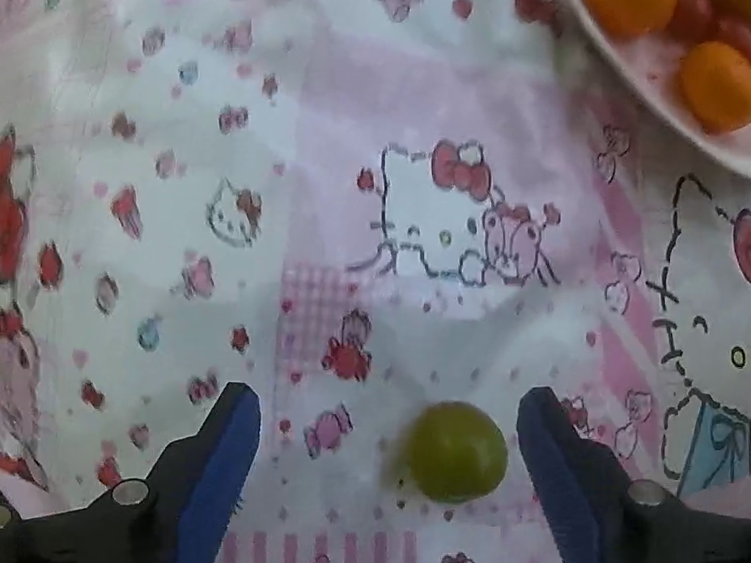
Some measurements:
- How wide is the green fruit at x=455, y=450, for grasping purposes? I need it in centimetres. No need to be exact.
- 3 cm
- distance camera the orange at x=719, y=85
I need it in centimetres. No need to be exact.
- 18 cm
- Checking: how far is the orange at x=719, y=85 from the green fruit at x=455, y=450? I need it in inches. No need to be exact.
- 8 in
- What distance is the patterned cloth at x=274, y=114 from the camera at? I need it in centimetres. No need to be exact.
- 15 cm
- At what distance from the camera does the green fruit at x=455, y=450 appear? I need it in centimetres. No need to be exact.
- 14 cm
